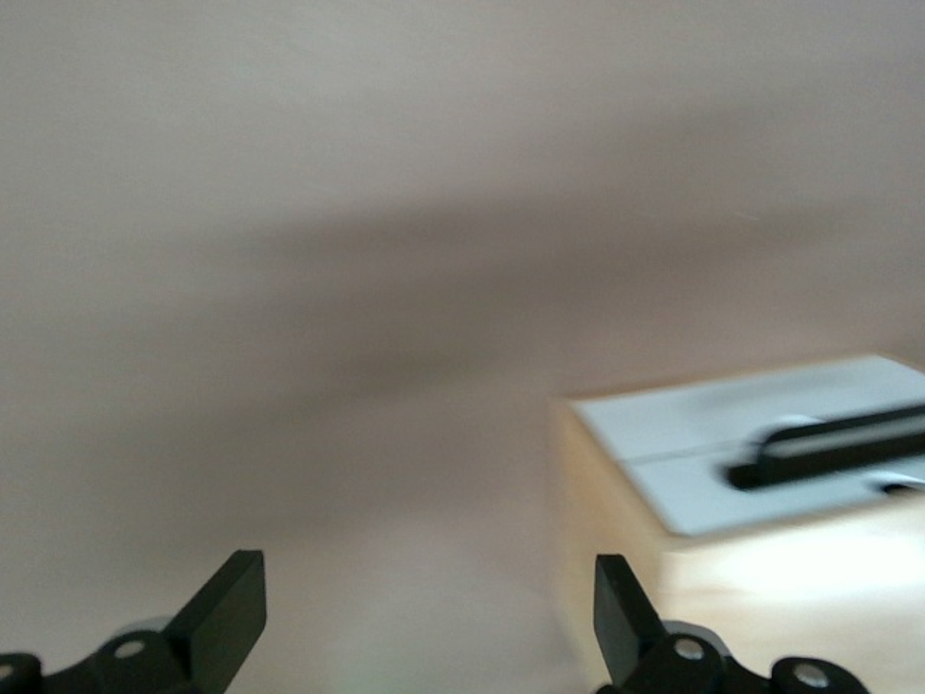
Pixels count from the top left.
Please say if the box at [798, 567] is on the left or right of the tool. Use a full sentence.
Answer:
Relative to the end effector, the box at [798, 567] falls on the right.
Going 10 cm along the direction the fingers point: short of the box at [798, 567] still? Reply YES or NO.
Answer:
YES.
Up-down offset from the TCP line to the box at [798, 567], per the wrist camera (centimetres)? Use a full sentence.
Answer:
According to the wrist camera, the box at [798, 567] sits relative to the claw's center line at 9.0 cm down.
